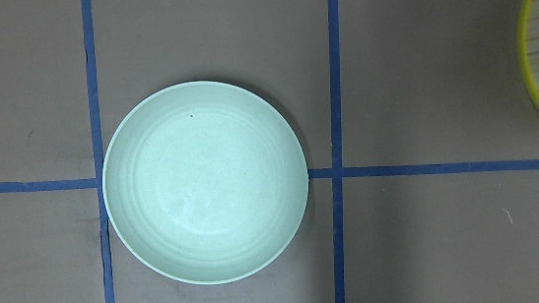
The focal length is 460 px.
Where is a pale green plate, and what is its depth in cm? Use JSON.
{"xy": [207, 198], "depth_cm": 47.0}
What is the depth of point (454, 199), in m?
0.461
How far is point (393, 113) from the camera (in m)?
0.456
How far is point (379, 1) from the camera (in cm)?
44.6
